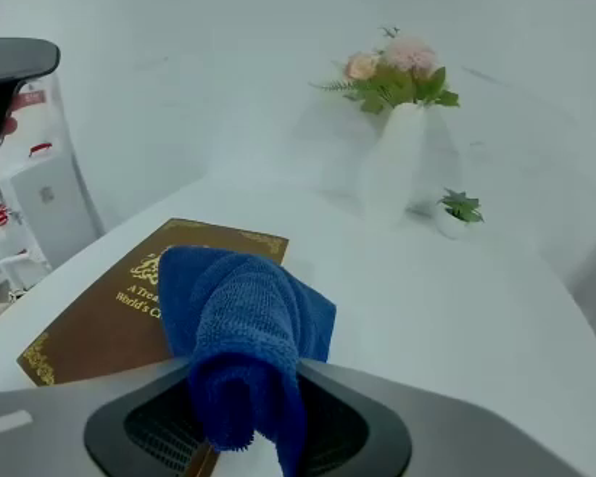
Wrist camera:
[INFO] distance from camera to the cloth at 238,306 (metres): 0.09
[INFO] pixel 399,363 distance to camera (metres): 0.18
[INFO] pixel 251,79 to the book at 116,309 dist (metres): 0.49
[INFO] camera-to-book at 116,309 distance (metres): 0.13
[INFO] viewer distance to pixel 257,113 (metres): 0.45
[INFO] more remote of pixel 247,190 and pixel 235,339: pixel 247,190
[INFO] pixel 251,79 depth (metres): 0.41
